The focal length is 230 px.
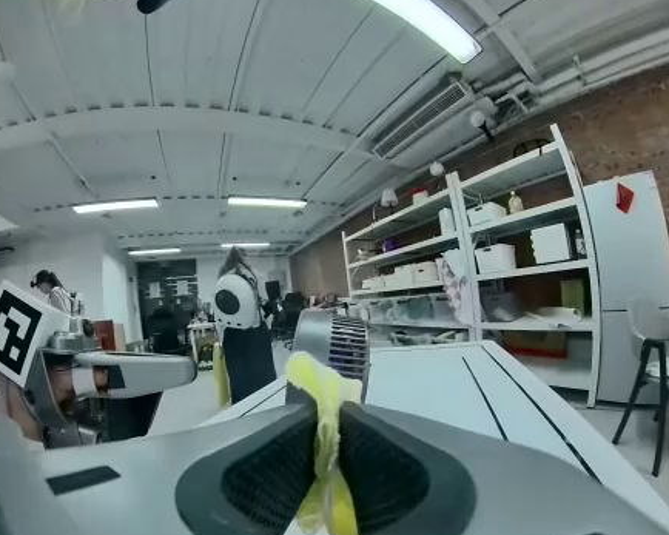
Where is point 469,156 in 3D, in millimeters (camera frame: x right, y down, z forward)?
(1591, -1342, 2454)

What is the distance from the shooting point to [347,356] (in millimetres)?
228

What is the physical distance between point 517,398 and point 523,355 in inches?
89.11

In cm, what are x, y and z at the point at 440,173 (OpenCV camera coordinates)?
(109.1, -99.0, 225.4)

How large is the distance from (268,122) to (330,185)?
6.152 feet

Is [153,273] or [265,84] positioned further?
[153,273]

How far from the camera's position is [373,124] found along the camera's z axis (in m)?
2.335

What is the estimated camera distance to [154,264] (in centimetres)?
488.4

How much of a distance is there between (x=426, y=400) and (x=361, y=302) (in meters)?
2.791

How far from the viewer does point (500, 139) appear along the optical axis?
2103 millimetres

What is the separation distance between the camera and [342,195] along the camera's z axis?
439.3 centimetres

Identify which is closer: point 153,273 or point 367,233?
point 367,233

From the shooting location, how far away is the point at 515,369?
413mm

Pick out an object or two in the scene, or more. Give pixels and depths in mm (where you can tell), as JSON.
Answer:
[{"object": "fan", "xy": [333, 344], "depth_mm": 231}, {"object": "cloth", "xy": [322, 446]}]

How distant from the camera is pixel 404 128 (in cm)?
234.4

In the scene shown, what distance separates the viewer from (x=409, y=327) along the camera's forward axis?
106.34 inches

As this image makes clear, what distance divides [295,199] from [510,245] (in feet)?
9.448
